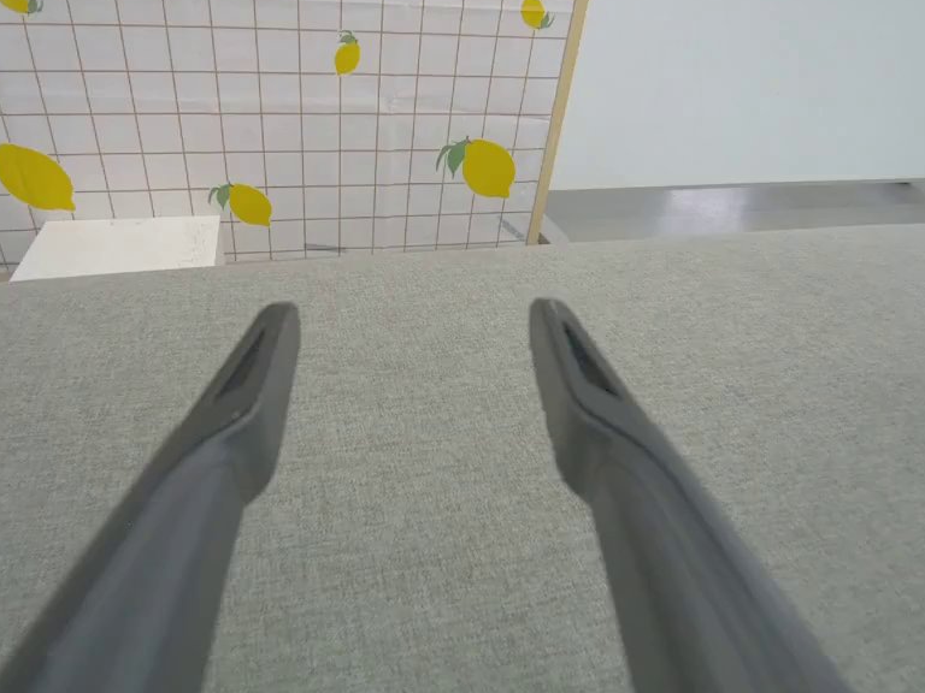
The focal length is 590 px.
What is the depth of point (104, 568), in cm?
5.9
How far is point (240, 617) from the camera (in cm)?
14.7
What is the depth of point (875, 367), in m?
0.249
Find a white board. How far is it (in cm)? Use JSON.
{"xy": [828, 24], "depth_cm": 102.0}
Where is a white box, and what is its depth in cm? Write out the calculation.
Pixel: (123, 247)
Endpoints: (27, 251), (219, 236)
Size in the image = sqrt((219 - 27)^2 + (251 - 236)^2) = 193 px
Real size ≈ 22.8 cm
Depth = focal length * real size / size in the image = 590 * 22.8 / 193 = 69.7 cm
